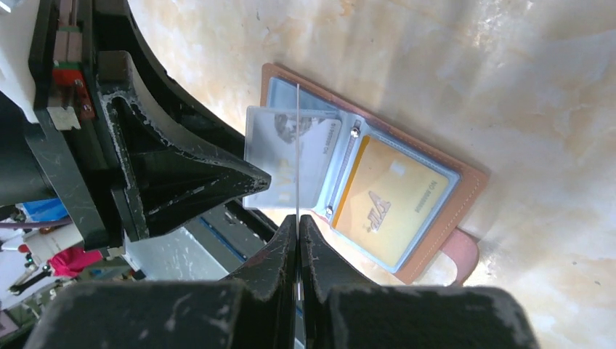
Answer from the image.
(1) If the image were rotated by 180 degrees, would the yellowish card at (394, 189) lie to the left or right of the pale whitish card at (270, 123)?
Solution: left
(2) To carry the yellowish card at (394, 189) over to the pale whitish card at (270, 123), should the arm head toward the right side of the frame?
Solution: no
